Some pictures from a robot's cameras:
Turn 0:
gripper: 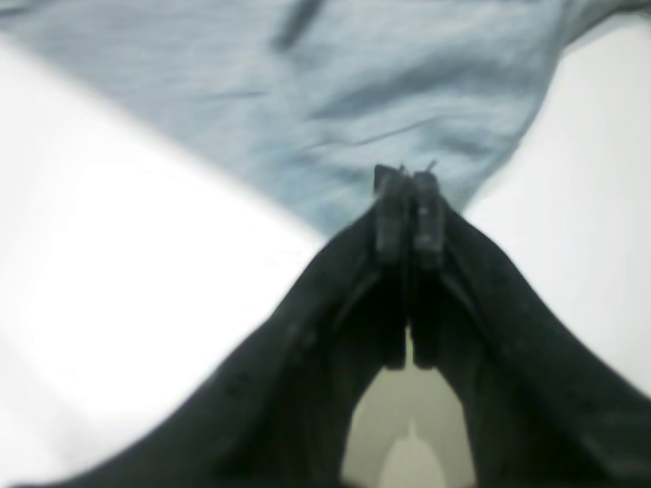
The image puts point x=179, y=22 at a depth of 17.6 centimetres.
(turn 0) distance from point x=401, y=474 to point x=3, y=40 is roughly 19.3 centimetres
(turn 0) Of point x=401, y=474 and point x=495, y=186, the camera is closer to point x=401, y=474.
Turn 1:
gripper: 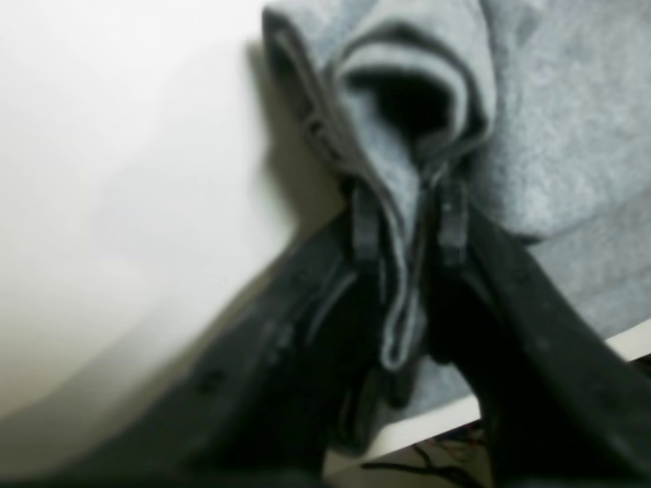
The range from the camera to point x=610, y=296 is 16.9 centimetres.
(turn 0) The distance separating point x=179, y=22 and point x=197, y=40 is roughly 0.9 centimetres.
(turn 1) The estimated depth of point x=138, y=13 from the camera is 10.7 centimetres.
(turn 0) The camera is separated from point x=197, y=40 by 17.6 centimetres.
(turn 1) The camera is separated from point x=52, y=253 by 10.8 centimetres.
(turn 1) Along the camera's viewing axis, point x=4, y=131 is 10.2 centimetres out.
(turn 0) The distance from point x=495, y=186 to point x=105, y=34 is 15.3 centimetres.
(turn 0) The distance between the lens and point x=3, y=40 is 16.5 centimetres.
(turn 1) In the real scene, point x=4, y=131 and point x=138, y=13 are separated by 3.6 centimetres, point to point.
